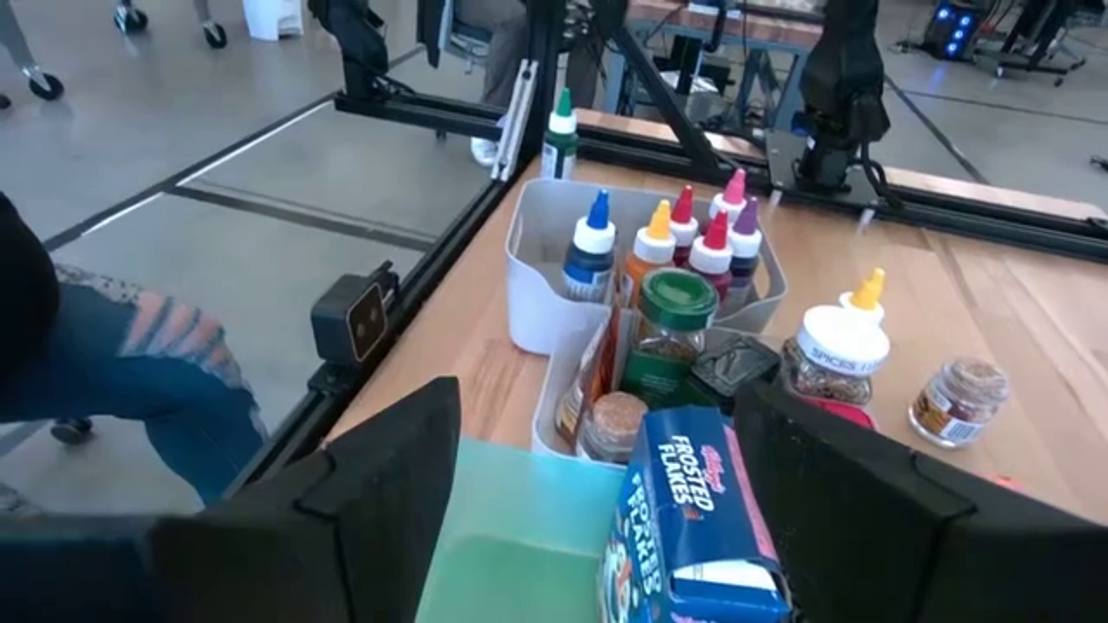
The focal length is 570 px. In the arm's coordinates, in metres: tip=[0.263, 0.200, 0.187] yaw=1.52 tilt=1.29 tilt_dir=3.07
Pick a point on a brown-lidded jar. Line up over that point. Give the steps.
Brown-lidded jar: at (611, 421)
Where the gripper would land: below the image
Error right in the image ≈ 0.031 m
Error up in the image ≈ 0.127 m
Image right, in the arm's axes = (cos(yaw), sin(yaw)) = (cos(1.52), sin(1.52)) = (0.051, 0.999)
Image up, in the arm's axes = (-sin(yaw), cos(yaw)) = (-0.999, 0.051)
Move = error right × image right + error up × image up = 0.031 × (0.051, 0.999) + 0.127 × (-0.999, 0.051) = (-0.125, 0.037) m
New position = tip + move = (0.263, 0.200) + (-0.125, 0.037) = (0.138, 0.237) m
Distance to move = √((-0.125)² + 0.037²) = 0.130 m
Lined up before moving (within 0.02 m)? 0.130 ≥ 0.02, so no
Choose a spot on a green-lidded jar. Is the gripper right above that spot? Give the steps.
Green-lidded jar: at (674, 321)
Where the gripper would land: below the image
Error right in the image ≈ 0.063 m
Error up in the image ≈ 0.165 m
Image right, in the arm's axes = (cos(yaw), sin(yaw)) = (cos(1.52), sin(1.52)) = (0.051, 0.999)
Image up, in the arm's axes = (-sin(yaw), cos(yaw)) = (-0.999, 0.051)
Move = error right × image right + error up × image up = 0.063 × (0.051, 0.999) + 0.165 × (-0.999, 0.051) = (-0.162, 0.071) m
New position = tip + move = (0.263, 0.200) + (-0.162, 0.071) = (0.101, 0.271) m
Distance to move = √((-0.162)² + 0.071²) = 0.177 m
Lined up (within 0.02 m)? 0.177 ≥ 0.02, so no
